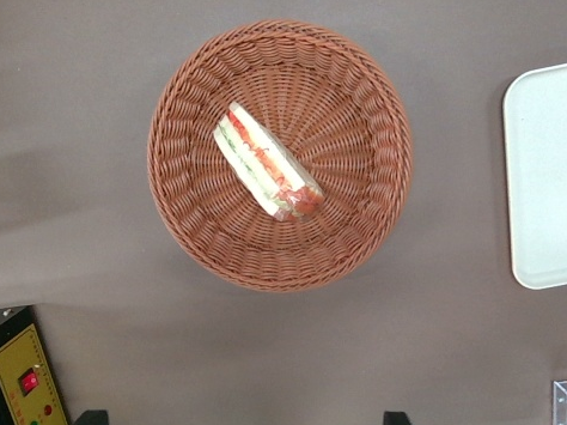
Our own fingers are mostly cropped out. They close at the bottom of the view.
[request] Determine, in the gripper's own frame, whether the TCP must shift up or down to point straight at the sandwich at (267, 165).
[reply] up
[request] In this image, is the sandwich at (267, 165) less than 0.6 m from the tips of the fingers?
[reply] yes
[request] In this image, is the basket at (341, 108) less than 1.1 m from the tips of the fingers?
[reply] yes
